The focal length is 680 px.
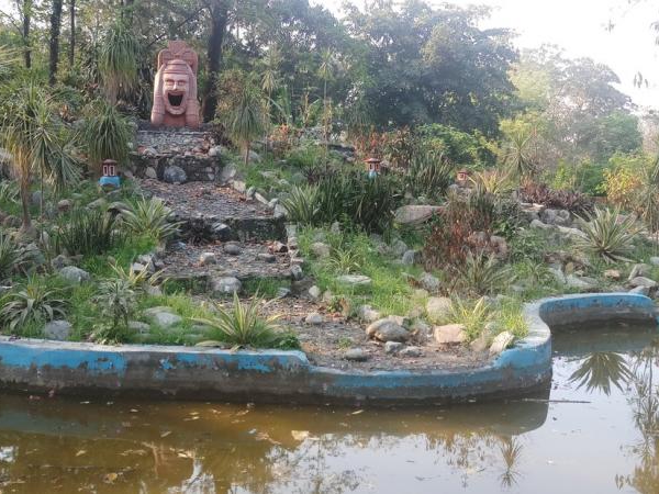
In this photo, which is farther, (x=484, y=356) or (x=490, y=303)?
(x=490, y=303)

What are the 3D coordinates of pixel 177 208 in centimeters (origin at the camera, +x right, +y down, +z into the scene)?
(-219, -56, 972)

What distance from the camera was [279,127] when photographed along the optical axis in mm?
13570

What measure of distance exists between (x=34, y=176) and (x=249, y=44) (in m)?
11.3

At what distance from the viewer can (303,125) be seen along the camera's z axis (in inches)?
579

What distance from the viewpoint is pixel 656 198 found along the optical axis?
1098 centimetres

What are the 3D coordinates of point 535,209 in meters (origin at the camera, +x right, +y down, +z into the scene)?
(3.41, -0.63, 11.46)

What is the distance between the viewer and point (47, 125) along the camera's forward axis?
6830 mm

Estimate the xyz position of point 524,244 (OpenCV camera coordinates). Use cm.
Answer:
(253, -4, 900)

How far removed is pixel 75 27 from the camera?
16330 mm

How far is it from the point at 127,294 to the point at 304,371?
158cm

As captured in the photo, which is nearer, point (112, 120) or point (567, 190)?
point (112, 120)

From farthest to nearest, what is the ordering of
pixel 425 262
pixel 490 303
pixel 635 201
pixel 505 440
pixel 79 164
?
1. pixel 635 201
2. pixel 79 164
3. pixel 425 262
4. pixel 490 303
5. pixel 505 440

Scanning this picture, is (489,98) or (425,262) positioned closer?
(425,262)

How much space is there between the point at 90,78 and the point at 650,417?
1227cm

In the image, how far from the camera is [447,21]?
18.6m

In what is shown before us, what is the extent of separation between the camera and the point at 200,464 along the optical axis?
3.94 meters

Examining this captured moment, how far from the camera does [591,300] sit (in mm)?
7945

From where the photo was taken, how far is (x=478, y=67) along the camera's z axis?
18.4 m

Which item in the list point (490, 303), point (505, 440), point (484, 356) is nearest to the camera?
point (505, 440)

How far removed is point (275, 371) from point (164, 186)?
6751 mm

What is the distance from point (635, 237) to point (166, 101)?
29.8 ft

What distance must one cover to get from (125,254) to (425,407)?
4014mm
